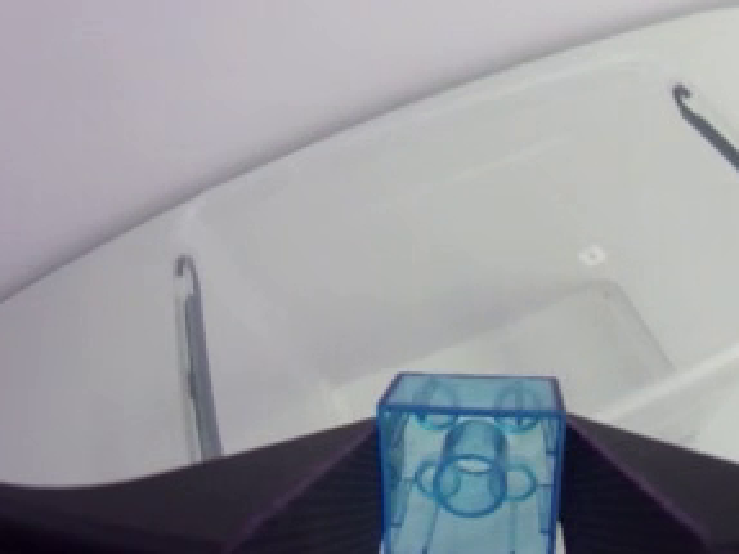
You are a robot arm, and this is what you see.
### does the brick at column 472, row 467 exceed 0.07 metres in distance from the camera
yes

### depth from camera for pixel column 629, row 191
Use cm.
45.5 centimetres from the camera.

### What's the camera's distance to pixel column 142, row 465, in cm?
40.9 centimetres from the camera.

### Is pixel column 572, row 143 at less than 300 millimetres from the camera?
no

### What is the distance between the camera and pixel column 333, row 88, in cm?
I'd say 56.4 centimetres.

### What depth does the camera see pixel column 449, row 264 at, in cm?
Approximately 45.3 centimetres.

